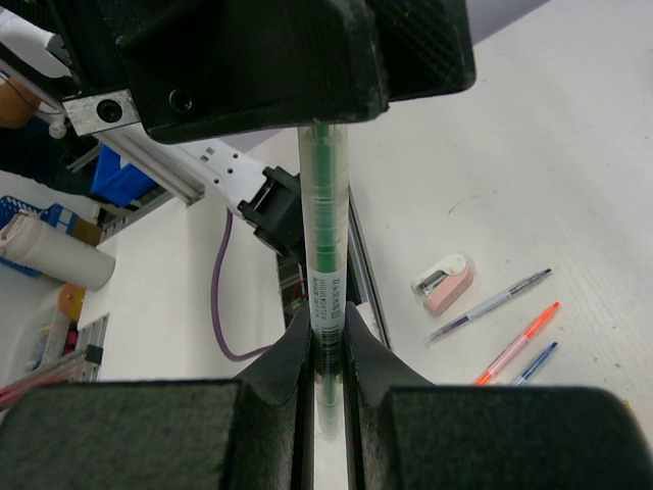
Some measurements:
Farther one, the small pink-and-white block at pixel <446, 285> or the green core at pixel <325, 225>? The small pink-and-white block is farther.
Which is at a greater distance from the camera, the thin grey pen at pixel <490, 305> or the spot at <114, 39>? The thin grey pen at pixel <490, 305> is deeper.
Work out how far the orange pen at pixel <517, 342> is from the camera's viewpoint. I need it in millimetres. Estimated at 373 mm.
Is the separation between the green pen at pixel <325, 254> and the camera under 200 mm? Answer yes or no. Yes
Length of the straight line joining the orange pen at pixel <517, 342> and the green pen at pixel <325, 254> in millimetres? About 339 mm apart.
